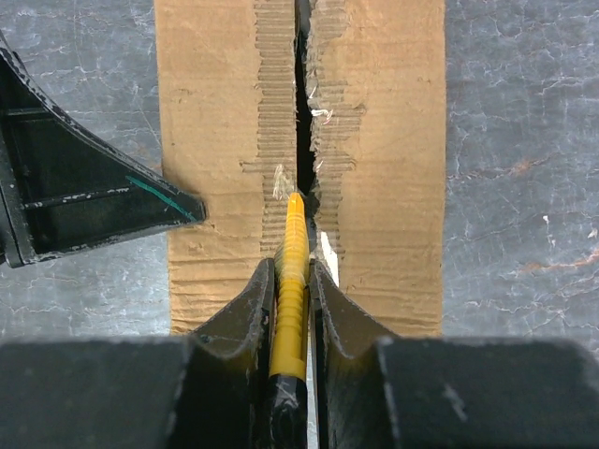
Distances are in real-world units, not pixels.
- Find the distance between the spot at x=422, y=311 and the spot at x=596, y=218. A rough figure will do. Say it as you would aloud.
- Twenty-eight centimetres
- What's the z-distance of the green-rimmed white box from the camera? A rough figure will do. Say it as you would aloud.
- Green-rimmed white box not found
